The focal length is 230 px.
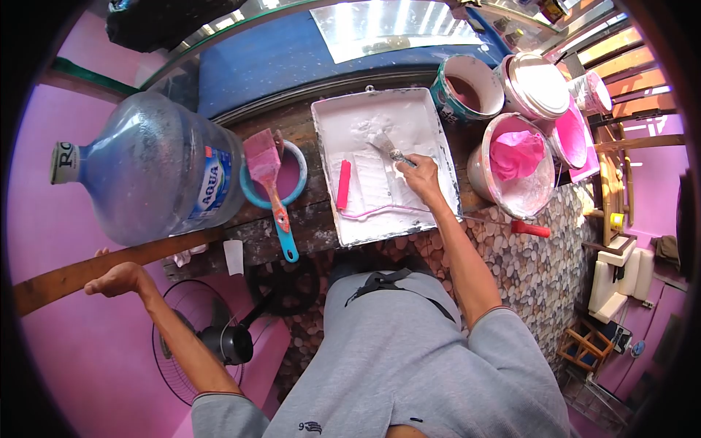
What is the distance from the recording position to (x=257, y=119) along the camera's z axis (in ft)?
1.699

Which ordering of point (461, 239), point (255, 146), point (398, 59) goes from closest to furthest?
point (461, 239) → point (255, 146) → point (398, 59)

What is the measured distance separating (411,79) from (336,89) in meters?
0.202

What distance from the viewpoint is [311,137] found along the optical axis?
533mm

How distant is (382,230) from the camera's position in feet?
1.610

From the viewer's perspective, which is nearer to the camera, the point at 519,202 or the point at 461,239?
the point at 461,239

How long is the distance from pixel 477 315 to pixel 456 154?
1.352 feet

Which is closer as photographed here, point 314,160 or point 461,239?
point 461,239

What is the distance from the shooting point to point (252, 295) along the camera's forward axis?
4.312ft

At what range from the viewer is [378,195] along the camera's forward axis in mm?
496

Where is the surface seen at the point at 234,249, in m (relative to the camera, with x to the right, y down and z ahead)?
(-0.315, 0.067, 0.544)

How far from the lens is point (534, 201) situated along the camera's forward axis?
425mm

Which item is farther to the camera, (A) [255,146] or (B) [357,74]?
(B) [357,74]

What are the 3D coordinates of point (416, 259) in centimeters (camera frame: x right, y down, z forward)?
(21.9, 12.1, 73.4)

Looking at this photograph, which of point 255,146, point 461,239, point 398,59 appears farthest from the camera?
point 398,59

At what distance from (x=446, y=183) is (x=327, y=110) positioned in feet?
1.092

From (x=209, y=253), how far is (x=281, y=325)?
0.953 metres

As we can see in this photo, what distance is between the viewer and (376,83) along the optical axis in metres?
0.498

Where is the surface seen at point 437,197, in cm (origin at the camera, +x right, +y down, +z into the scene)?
(15.0, -4.8, 37.4)

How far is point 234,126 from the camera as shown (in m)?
0.516

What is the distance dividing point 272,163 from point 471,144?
509 mm

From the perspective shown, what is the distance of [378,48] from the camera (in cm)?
70.7

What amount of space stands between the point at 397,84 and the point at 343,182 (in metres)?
0.319
